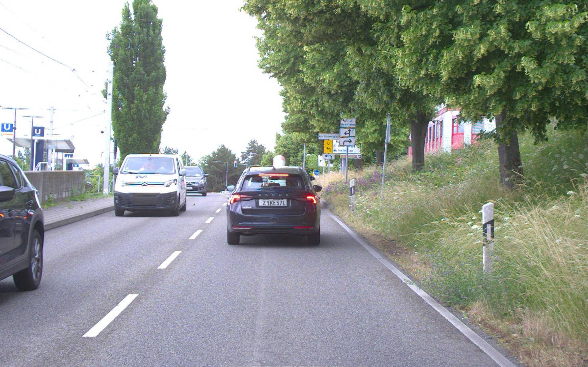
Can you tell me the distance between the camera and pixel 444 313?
1096cm

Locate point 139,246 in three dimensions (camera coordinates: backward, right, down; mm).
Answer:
(-19525, -2842, 1228)

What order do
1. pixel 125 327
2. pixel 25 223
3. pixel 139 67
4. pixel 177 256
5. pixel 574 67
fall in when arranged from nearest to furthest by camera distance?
pixel 125 327 → pixel 25 223 → pixel 574 67 → pixel 177 256 → pixel 139 67

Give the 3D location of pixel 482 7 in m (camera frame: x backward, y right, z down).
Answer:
(-15.60, 2.83, -2.55)

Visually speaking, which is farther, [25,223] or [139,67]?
[139,67]

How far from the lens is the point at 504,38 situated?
14769mm

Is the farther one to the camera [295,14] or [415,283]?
[295,14]

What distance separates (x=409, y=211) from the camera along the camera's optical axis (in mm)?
23977

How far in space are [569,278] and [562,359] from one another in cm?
111

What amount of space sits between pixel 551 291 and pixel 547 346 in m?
1.46

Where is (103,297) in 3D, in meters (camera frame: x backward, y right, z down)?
(-11.93, -2.15, 1.33)

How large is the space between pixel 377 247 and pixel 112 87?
46568 mm

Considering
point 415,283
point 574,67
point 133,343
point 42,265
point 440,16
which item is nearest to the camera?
point 133,343

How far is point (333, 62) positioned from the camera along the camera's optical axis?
3298 cm

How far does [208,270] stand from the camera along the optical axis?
15.1m

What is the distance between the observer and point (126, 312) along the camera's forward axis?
35.5 feet

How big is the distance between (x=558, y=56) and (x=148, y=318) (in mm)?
7602

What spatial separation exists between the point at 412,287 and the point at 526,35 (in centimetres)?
450

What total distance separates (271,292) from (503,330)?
3.72 meters

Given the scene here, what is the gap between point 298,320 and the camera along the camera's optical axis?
34.0ft

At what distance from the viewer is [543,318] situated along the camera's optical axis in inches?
404

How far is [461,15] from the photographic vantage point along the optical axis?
15.9m
